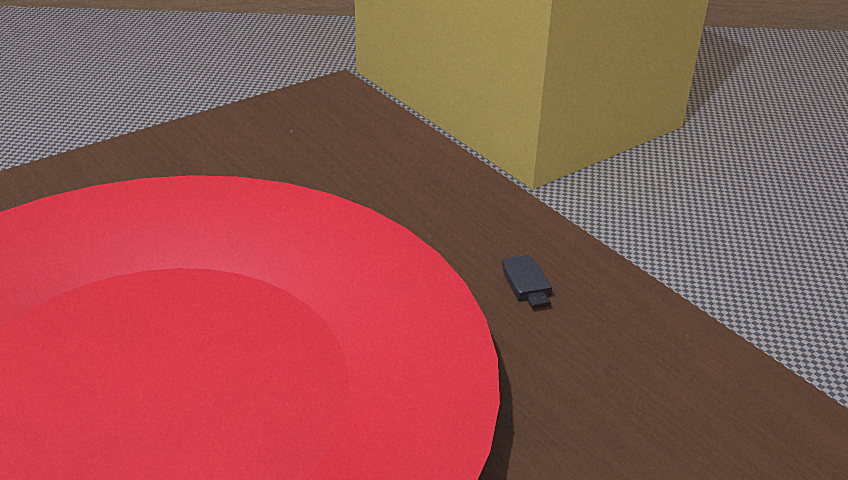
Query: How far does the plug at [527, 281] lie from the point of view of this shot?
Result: 37.5 cm
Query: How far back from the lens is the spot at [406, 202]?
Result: 42.9 cm
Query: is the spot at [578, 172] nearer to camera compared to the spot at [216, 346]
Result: no
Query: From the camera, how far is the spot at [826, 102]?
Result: 248.4 cm
